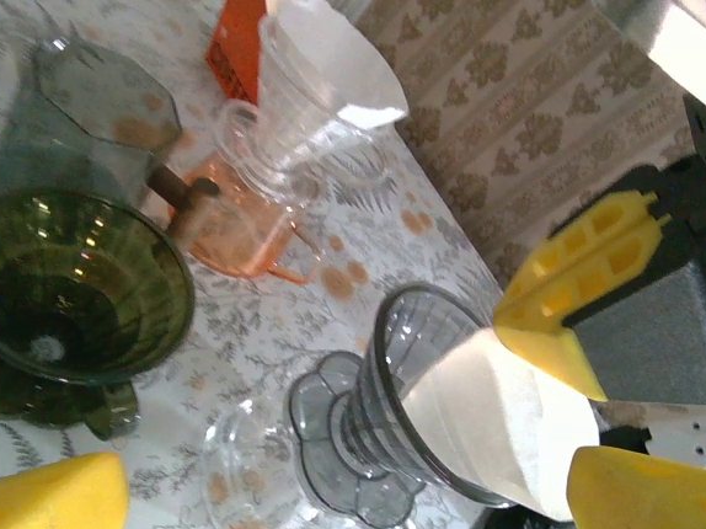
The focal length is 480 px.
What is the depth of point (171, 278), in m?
0.26
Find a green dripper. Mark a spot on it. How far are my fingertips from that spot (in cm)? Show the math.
Where the fingertips would meet: at (349, 471), depth ≈ 9.4 cm
Green dripper: at (67, 289), depth ≈ 26.7 cm
Forward = object depth - fingertip depth = 26.7 - 9.4 = 17.3 cm
Right of the fingertips ≈ -15.5 cm
Down from the fingertips ≈ -3.8 cm
Straight-line distance = sqrt(forward^2 + right^2 + down^2) = sqrt(17.3^2 + (-15.5)^2 + (-3.8)^2) = 23.5 cm
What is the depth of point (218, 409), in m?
0.33
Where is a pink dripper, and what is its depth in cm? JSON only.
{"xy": [244, 226], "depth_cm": 35.8}
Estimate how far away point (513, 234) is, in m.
0.77
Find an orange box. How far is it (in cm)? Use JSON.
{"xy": [235, 51], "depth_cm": 48.3}
